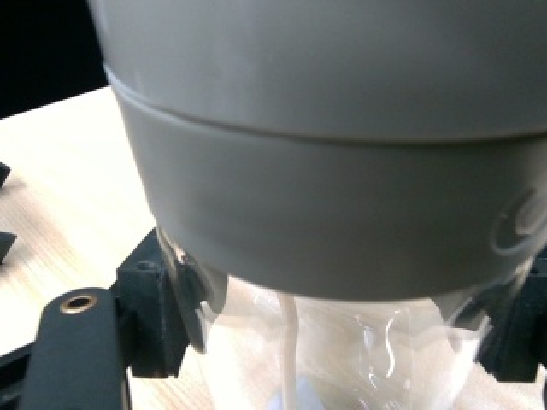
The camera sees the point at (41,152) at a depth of 35.1 cm.
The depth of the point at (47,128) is 38.8 cm.
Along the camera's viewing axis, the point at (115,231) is 25.8 cm out.
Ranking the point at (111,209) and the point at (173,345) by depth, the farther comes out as the point at (111,209).
